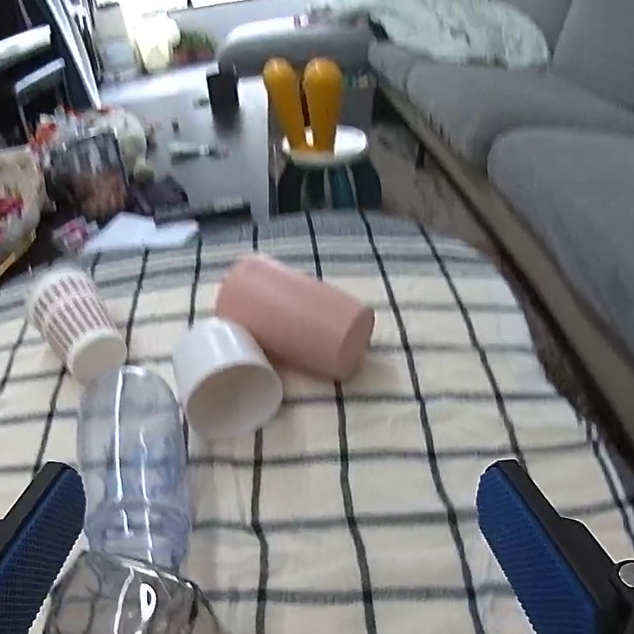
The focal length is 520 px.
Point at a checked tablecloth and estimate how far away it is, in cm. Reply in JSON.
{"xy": [358, 503], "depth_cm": 31.0}
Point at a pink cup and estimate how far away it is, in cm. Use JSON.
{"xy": [295, 314], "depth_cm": 37.3}
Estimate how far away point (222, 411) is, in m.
0.347
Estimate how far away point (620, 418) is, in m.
0.696
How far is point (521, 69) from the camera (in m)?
1.490
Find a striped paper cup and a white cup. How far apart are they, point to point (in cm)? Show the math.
Striped paper cup: at (76, 322), depth ≈ 39.8 cm
White cup: at (227, 377), depth ≈ 33.3 cm
Gap across the image ≈ 13.6 cm
Depth gap = 39.8 − 33.3 = 6.5 cm
Straight-line distance = √(gap across the image² + depth gap²) = √(13.6² + 6.5²) = 15.1 cm
